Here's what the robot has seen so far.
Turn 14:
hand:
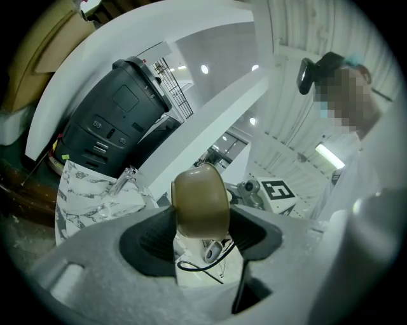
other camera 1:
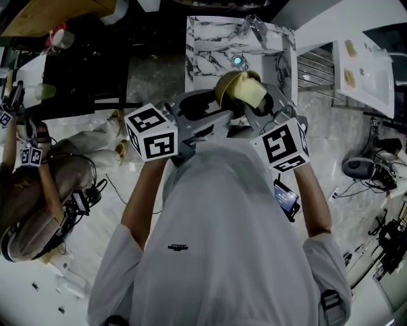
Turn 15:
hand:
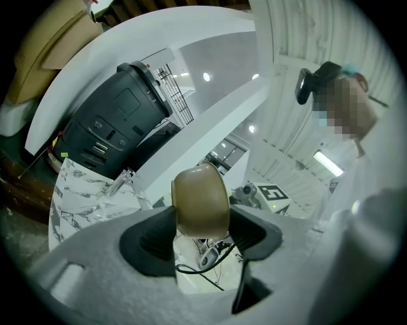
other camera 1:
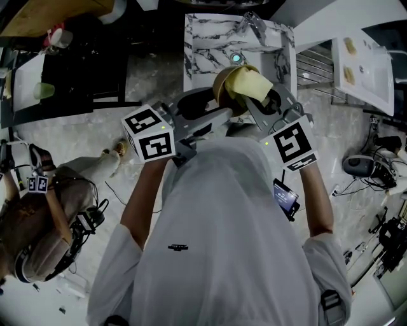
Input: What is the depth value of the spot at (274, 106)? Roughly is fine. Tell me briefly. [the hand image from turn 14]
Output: 1381 millimeters or so.
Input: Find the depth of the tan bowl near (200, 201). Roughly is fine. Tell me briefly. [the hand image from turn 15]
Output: Looks like 105 millimeters.
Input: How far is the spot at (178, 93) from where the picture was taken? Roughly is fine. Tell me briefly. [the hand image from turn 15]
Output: Roughly 4698 millimeters.
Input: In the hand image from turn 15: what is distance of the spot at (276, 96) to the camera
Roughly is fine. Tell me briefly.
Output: 1164 millimeters, roughly.
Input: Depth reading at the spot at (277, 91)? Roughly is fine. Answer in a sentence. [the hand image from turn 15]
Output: It's roughly 1081 millimeters from the lens.
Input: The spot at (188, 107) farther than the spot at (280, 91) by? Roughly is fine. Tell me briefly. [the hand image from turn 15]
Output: Close to 4084 millimeters.
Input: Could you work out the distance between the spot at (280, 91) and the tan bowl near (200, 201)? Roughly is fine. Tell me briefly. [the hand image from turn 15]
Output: Roughly 1935 millimeters in a straight line.
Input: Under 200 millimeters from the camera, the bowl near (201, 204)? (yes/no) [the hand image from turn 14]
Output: Yes
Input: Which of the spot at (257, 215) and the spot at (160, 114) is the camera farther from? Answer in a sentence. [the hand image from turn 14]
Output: It would be the spot at (160, 114).
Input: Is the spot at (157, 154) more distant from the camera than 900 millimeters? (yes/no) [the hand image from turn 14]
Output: No
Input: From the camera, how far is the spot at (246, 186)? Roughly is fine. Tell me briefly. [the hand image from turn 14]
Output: About 177 millimeters.
